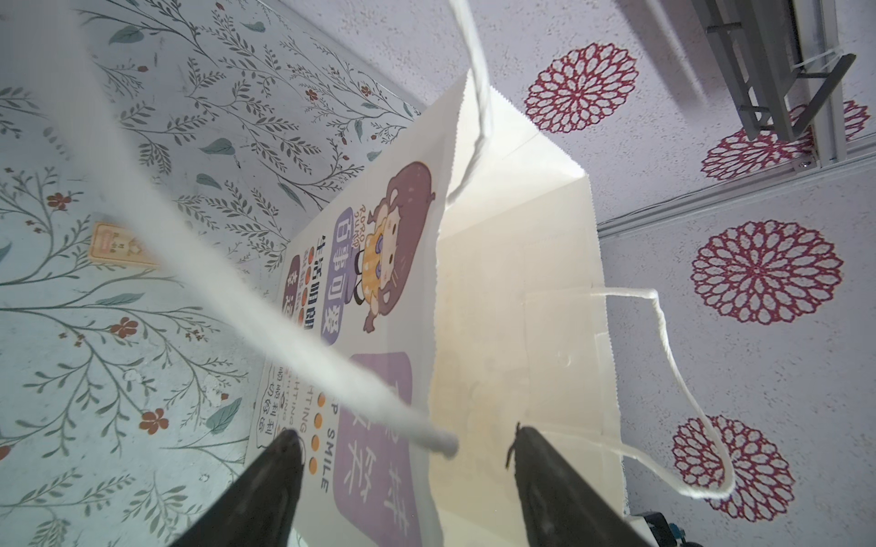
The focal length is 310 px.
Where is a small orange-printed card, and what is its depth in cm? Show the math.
Pixel: (117, 247)
Edges: (123, 264), (126, 229)
Size in the image = sqrt((126 - 123)^2 + (264 - 229)^2) = 35 px
Actual size ≈ 2.8 cm
Depth = focal length * actual size / size in the image = 310 * 2.8 / 35 = 24.8 cm
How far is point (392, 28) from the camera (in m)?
0.456
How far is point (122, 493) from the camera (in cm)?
23.5
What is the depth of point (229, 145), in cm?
33.4
